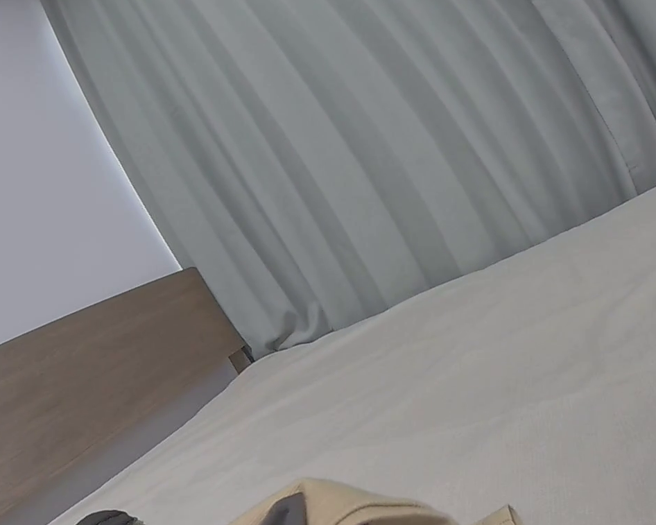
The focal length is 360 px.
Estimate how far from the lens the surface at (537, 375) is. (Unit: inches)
~13.2 in
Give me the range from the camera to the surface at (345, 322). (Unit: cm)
~120.5 cm
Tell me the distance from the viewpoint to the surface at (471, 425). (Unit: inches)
~12.5 in
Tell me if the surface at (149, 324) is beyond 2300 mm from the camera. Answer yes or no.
no
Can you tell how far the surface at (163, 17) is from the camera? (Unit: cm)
~117.1 cm
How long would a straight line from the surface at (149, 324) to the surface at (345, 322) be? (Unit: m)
~0.679 m
